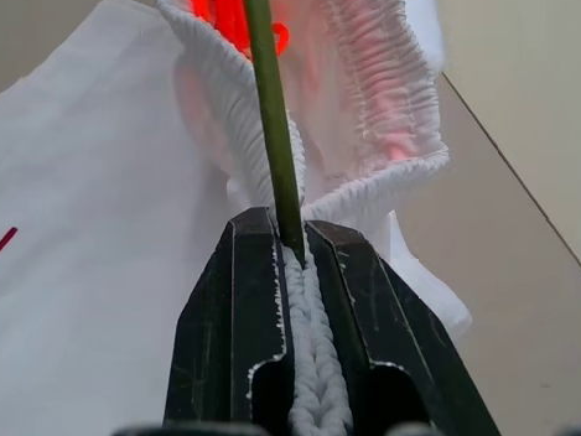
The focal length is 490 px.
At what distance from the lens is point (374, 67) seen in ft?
0.443

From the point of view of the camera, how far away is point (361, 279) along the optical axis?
0.068 m

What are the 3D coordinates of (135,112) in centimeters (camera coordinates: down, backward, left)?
(-5.8, -26.0, 8.4)

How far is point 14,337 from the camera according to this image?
0.639 feet

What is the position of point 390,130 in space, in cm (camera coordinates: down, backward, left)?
(-2.4, -13.4, -2.7)

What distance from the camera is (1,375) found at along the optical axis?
0.187 metres

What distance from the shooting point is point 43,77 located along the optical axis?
253 mm

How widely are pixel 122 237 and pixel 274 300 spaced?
18.4 centimetres

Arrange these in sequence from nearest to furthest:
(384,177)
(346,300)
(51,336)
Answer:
(346,300) < (384,177) < (51,336)

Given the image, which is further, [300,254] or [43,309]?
[43,309]

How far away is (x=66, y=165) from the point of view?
23.5 centimetres

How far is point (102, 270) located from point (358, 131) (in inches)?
5.56

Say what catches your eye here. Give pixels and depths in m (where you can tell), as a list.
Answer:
- gathered waistband (361, 63): 0.136 m
- hanger wire (257, 51)

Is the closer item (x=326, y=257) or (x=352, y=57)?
(x=326, y=257)

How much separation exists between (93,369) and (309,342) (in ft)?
0.543

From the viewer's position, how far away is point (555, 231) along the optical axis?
12.59 inches

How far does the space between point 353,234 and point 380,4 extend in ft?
0.264

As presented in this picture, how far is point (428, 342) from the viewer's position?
63 millimetres
